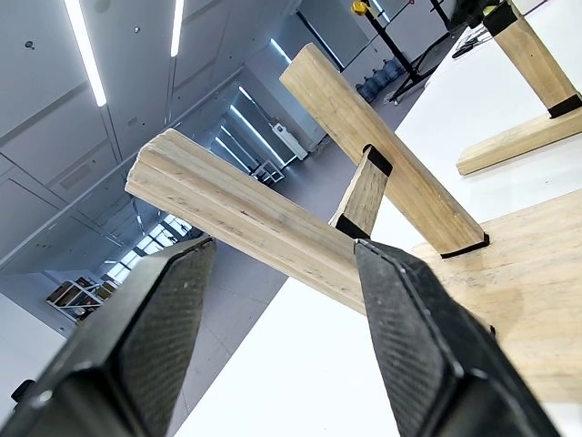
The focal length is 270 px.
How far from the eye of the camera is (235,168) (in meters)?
0.123

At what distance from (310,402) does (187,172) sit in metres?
0.259

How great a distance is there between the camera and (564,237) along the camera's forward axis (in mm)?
184

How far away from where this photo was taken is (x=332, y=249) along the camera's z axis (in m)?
0.132

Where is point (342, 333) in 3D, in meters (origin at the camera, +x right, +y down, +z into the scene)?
(0.058, 0.114, 0.310)

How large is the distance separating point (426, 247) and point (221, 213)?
0.229 metres

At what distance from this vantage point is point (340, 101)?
0.733 feet

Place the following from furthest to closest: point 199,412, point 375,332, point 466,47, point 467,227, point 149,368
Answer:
point 466,47 → point 199,412 → point 467,227 → point 375,332 → point 149,368

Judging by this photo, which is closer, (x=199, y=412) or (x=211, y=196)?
(x=211, y=196)

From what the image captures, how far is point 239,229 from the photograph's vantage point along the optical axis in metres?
0.126

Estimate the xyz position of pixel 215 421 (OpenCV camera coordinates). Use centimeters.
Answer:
(-9.9, 24.9, 36.3)

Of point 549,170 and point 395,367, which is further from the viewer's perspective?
point 549,170

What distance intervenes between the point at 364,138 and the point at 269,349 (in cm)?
31.1

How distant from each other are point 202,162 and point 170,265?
58mm

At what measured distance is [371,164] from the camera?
0.688ft

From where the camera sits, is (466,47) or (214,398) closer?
(214,398)

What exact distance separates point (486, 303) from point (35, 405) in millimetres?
227

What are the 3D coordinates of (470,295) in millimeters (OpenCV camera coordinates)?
(131, 46, 201)

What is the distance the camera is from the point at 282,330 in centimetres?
40.7

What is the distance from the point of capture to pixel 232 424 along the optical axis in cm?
33.5

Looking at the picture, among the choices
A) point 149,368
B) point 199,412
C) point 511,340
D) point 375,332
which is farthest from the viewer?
point 199,412

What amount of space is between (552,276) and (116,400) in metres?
0.229

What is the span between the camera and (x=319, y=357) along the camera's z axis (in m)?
0.309
